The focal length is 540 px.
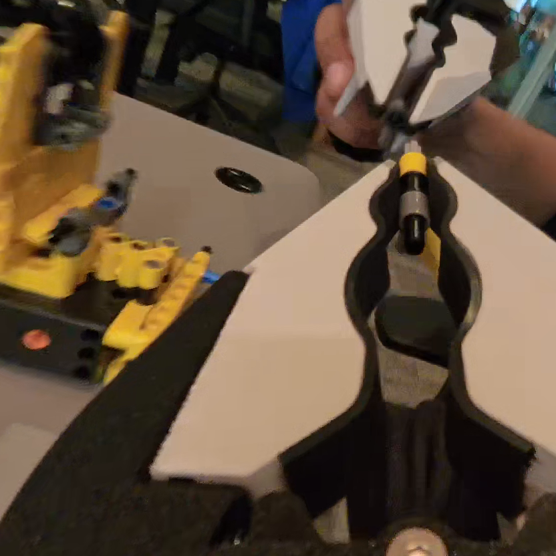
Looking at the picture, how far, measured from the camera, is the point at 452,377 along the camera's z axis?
74 millimetres

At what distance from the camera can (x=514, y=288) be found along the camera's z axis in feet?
0.28

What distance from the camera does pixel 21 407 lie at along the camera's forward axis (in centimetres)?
20.6

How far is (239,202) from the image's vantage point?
1.221 feet

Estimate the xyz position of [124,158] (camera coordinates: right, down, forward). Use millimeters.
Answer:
(-89, -77, 364)

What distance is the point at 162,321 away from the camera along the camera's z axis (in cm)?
21.0

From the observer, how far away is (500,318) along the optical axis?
0.08m

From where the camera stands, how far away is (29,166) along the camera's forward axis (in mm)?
180

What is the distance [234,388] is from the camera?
8.0 centimetres

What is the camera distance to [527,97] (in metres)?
3.44
